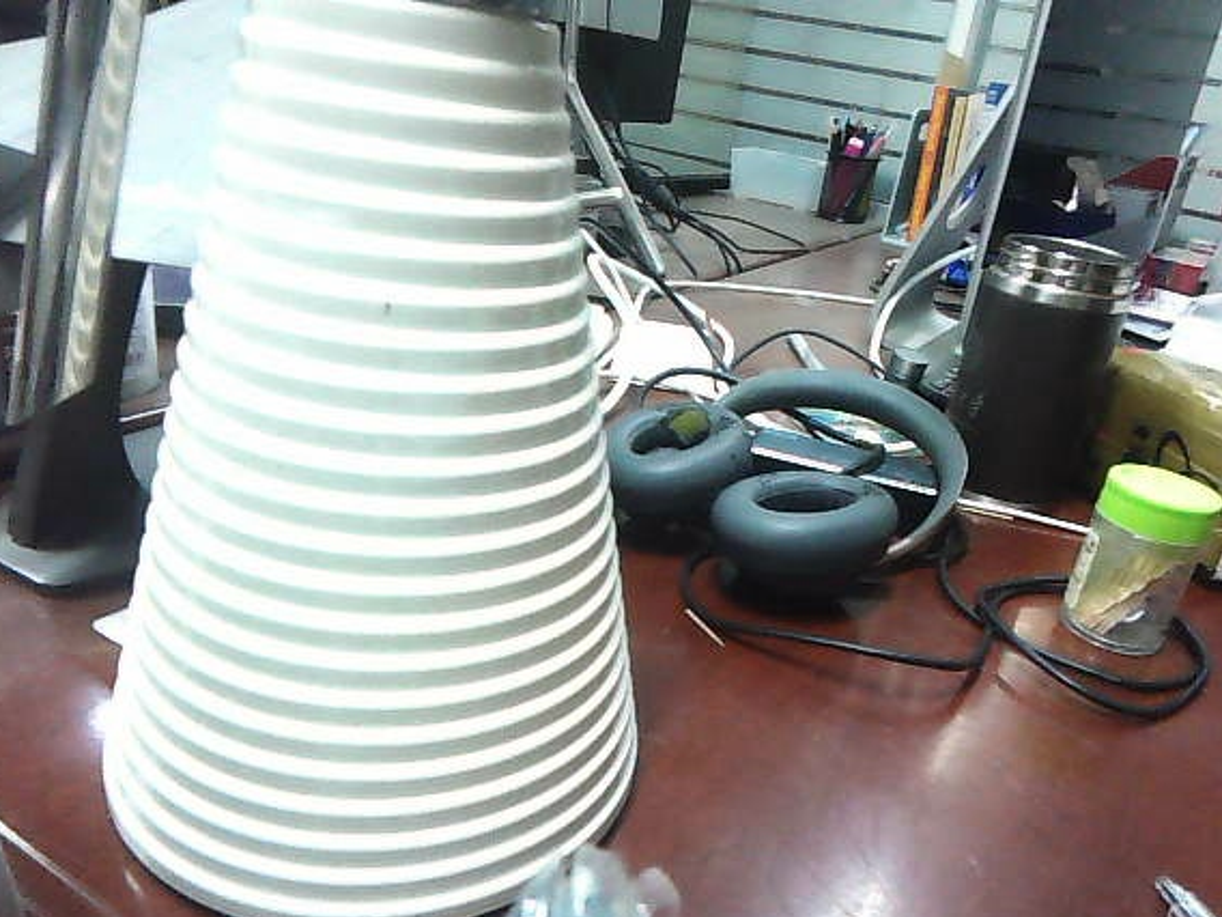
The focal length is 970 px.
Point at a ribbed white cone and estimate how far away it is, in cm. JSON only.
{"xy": [379, 498], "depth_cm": 23.7}
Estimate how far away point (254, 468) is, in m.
0.235
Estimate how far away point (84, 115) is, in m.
0.267
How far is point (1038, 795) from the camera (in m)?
0.365
